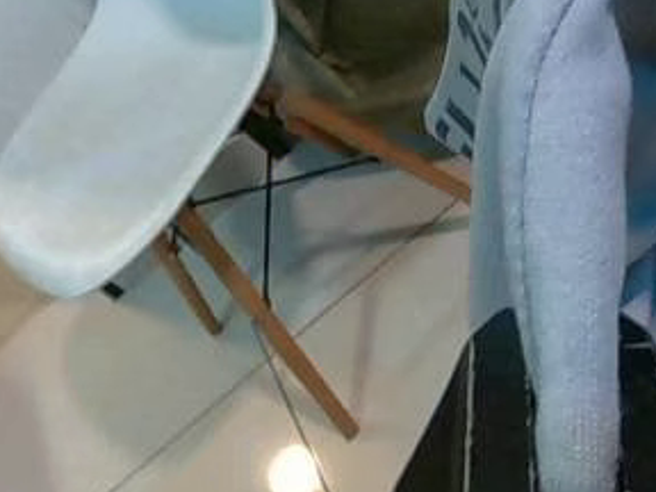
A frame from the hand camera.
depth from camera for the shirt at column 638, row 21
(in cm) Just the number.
10.1
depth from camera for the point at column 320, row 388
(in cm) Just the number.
105.6
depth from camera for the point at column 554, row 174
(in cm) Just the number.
8.2
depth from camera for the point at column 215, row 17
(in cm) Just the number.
98.9
